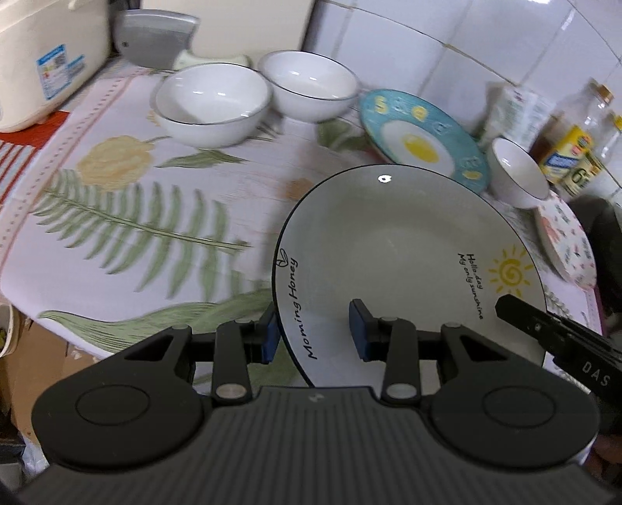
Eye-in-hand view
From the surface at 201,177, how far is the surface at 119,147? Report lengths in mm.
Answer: 113 mm
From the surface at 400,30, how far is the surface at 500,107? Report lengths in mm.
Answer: 203 mm
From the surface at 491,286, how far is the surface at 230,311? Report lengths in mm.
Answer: 199 mm
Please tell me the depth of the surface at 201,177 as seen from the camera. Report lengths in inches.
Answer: 10.3 in
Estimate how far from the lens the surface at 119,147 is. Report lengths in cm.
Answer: 25.4 cm
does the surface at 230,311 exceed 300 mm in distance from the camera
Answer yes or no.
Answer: no
